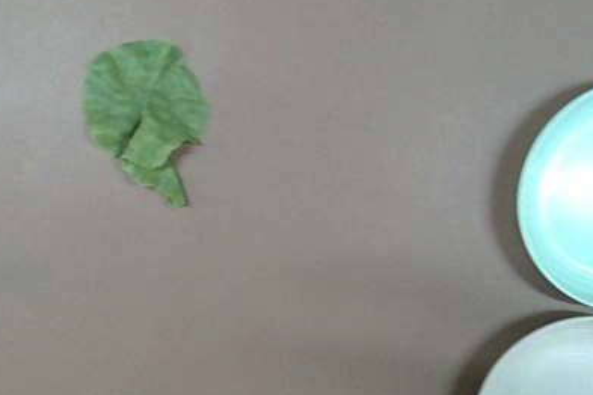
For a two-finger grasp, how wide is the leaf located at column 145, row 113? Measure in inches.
I'd estimate 4.3 in.

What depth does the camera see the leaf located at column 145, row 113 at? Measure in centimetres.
About 51.1 cm from the camera.

